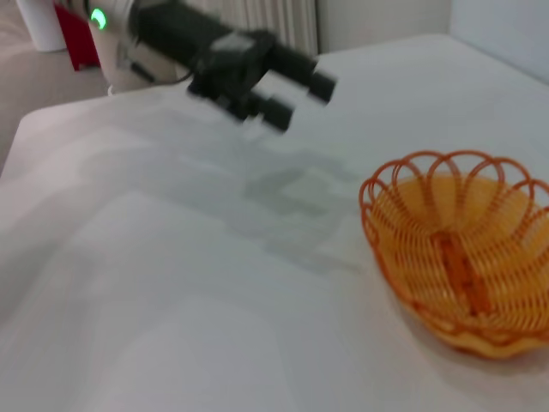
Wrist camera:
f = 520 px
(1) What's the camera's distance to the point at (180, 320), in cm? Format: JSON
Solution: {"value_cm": 34.7}
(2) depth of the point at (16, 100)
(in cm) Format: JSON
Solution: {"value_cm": 263.3}
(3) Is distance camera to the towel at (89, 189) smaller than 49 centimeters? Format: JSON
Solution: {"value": null}
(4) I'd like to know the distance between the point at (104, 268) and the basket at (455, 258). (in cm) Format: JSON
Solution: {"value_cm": 25.9}
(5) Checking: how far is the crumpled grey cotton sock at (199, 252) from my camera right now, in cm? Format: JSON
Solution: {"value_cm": null}
